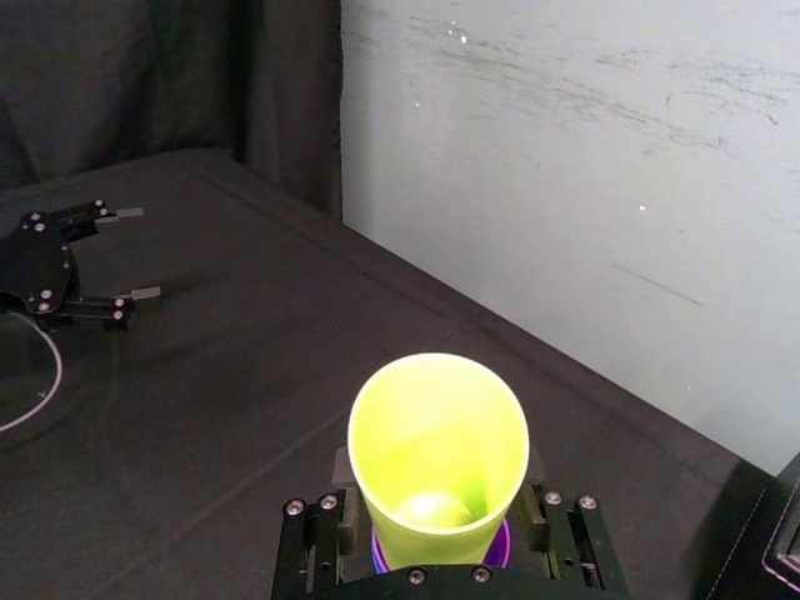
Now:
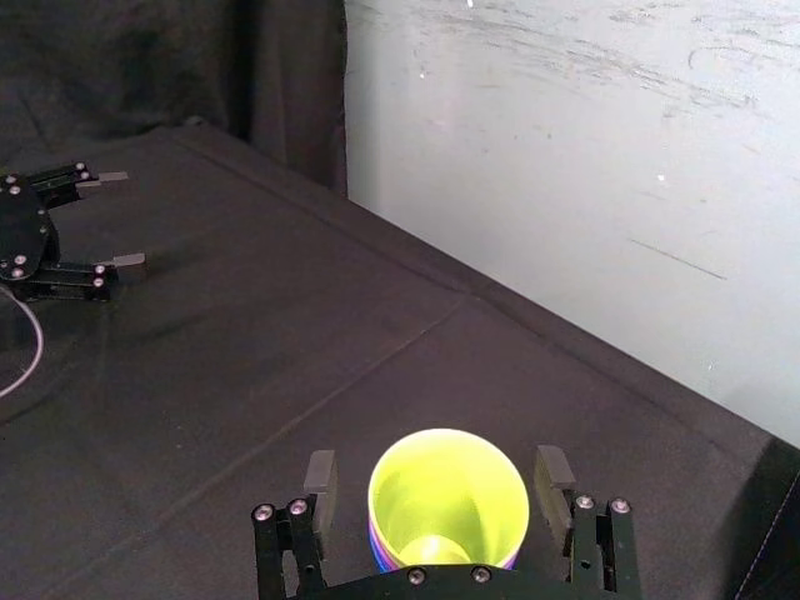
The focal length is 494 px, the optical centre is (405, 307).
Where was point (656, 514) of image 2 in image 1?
[633, 531]
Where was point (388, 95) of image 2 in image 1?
[383, 121]
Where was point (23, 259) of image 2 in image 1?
[48, 293]
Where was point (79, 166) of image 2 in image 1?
[98, 203]
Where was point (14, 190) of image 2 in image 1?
[39, 227]
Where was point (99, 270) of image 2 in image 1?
[118, 303]
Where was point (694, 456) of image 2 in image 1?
[668, 477]
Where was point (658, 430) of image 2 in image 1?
[635, 452]
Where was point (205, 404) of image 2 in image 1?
[213, 426]
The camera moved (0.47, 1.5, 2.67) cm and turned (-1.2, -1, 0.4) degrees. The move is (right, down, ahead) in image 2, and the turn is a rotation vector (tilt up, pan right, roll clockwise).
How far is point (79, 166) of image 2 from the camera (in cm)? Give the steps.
Match in image 1: (98, 203)
Lens distortion: small
With the camera's turn undone = (98, 203) rotated by (1.2, 1, -0.4) degrees = (108, 195)
Shift in x = 108 - 79 = 29 px
Pixels from centre = 108 - 405 = -297 px
Depth = (focal length * move right - pixels from centre * move ahead) / shift = (494 * 0.47 - (-297) * 2.67) / 29 = (232.18 - (-792.99)) / 29 = 1025.17 / 29 = 35.4 cm
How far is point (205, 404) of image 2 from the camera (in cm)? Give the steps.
Match in image 1: (213, 426)
Lens distortion: small
With the camera's turn undone = (213, 426) rotated by (1.2, 1, -0.4) degrees = (225, 416)
Shift in x = 225 - 205 = 20 px
Pixels from centre = 225 - 405 = -180 px
Depth = (focal length * move right - pixels from centre * move ahead) / shift = (494 * 0.47 - (-180) * 2.67) / 20 = (232.18 - (-480.6)) / 20 = 712.78 / 20 = 35.6 cm
